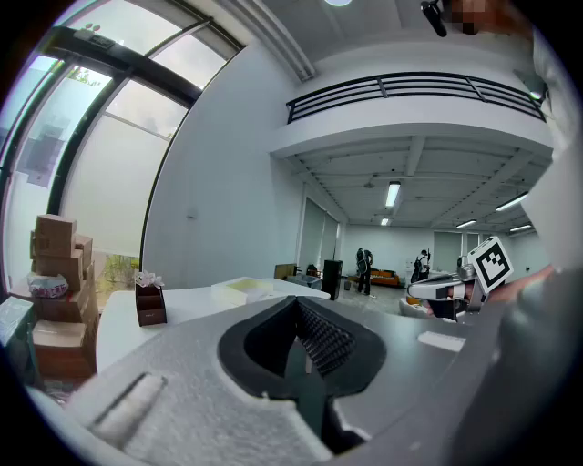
Operator: Tell me: the surface at column 213, row 277 or the surface at column 418, row 254, which is nearer the camera?
Robot: the surface at column 213, row 277
Operator: Is it the surface at column 338, row 123 or the surface at column 275, row 187 that's closer to the camera?
Robot: the surface at column 338, row 123
Operator: How far off is the surface at column 328, row 245 from whoever took this picture, in metres?
Robot: 4.92 m
Operator: Would the surface at column 334, row 135 be more than 2 m from the camera in this shot?
Robot: no
Operator: How far back from the lens is the surface at column 266, row 113, in metres?
Robot: 1.74 m
Operator: Checking: how far is the surface at column 338, row 123 from the surface at column 275, row 187, in metres?
Robot: 1.24 m
